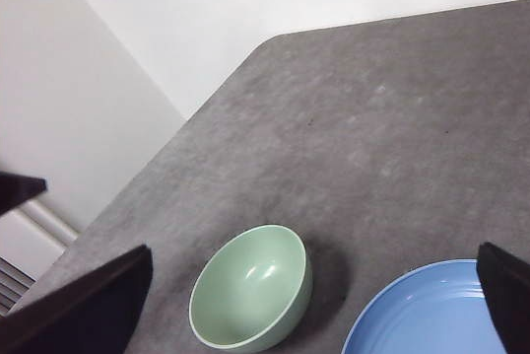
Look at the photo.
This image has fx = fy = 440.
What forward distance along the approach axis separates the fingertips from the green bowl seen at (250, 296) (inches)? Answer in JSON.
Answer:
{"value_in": 12.2}
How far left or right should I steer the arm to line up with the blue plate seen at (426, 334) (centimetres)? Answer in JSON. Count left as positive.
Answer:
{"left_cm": -9.6}
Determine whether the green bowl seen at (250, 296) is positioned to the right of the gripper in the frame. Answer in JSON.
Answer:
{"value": false}
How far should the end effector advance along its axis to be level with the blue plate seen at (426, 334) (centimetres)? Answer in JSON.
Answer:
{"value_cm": 19.7}
